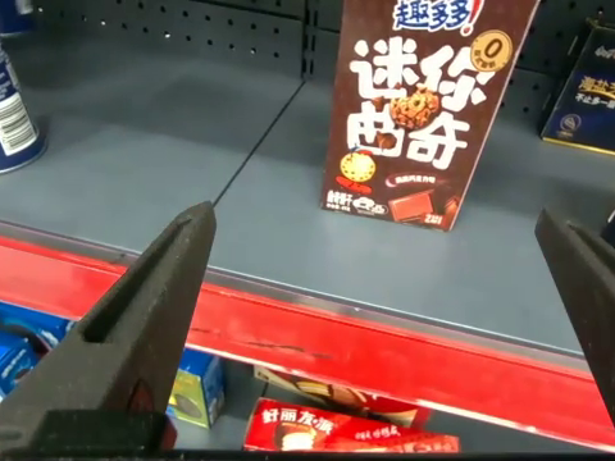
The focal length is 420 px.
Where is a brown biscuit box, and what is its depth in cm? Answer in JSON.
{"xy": [418, 109], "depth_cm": 23.1}
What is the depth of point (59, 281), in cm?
23.9
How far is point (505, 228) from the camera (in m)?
0.296
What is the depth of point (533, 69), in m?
0.408
